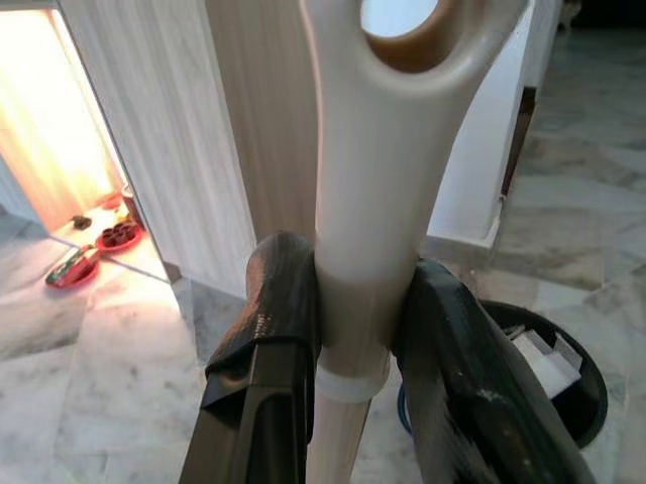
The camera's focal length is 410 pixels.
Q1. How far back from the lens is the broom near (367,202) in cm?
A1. 6.8

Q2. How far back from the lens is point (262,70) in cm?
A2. 84.3

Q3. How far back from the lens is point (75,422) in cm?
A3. 94.4

